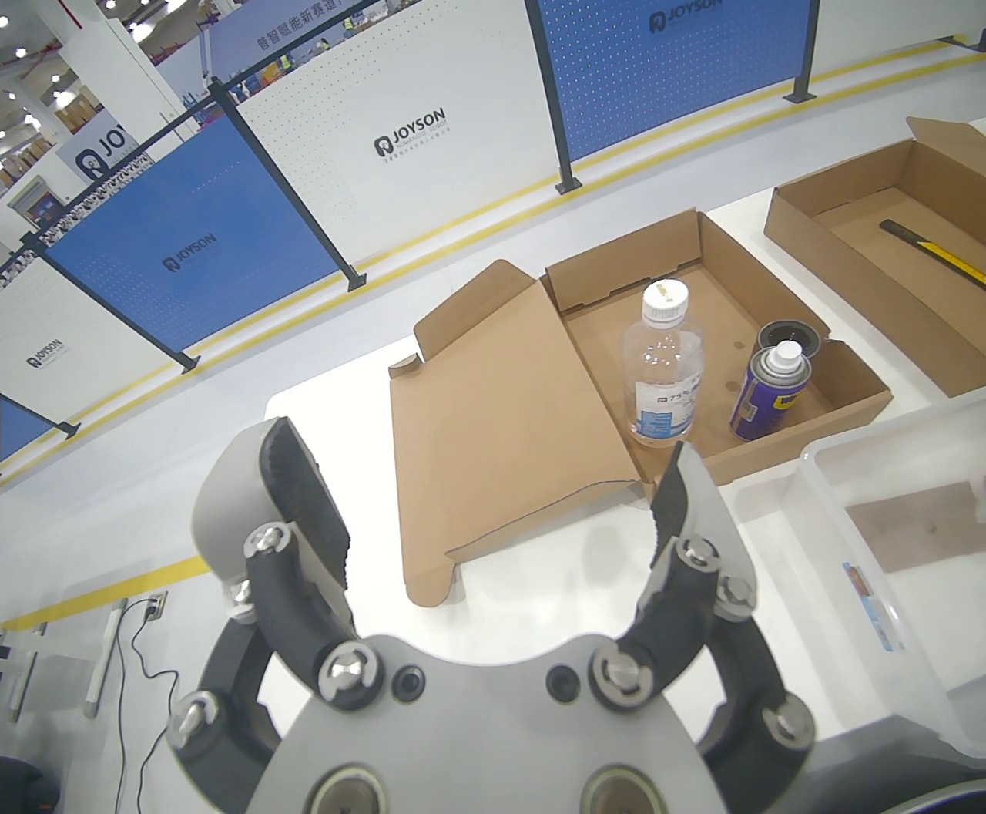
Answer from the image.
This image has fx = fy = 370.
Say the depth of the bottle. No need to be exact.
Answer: 29 centimetres
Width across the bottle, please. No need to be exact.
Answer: 6 centimetres
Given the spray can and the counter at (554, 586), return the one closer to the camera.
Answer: the spray can
